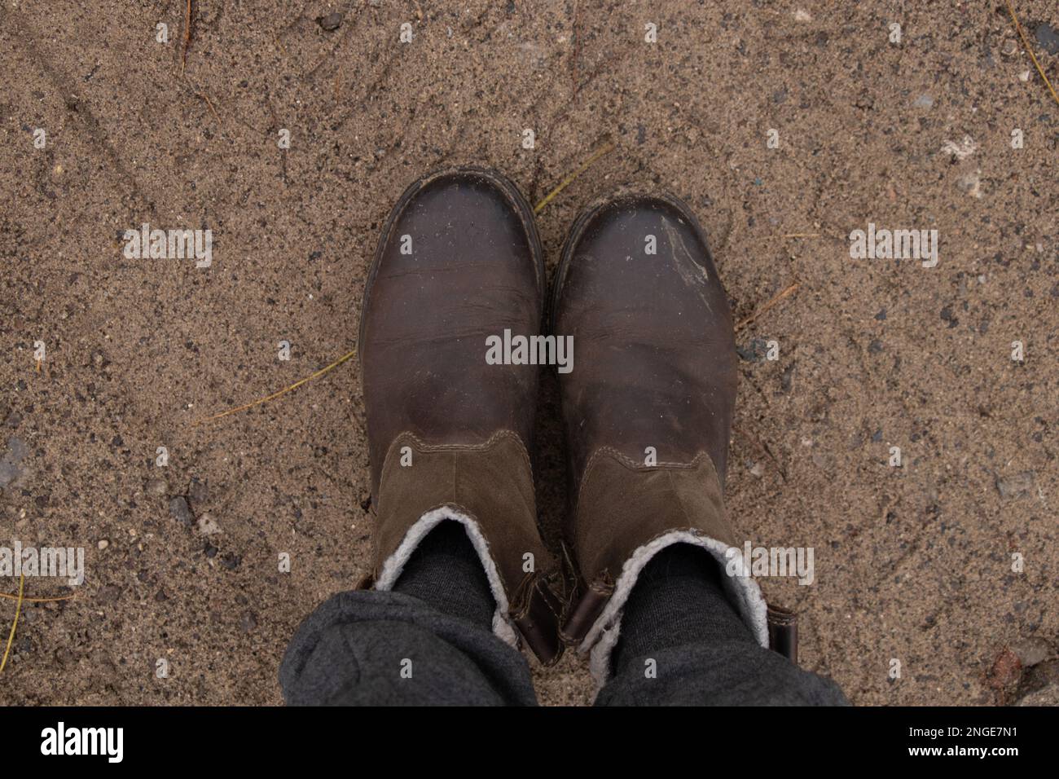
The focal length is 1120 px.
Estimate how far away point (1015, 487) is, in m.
0.660
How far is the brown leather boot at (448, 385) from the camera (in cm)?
64.8
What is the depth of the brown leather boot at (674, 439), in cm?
64.9
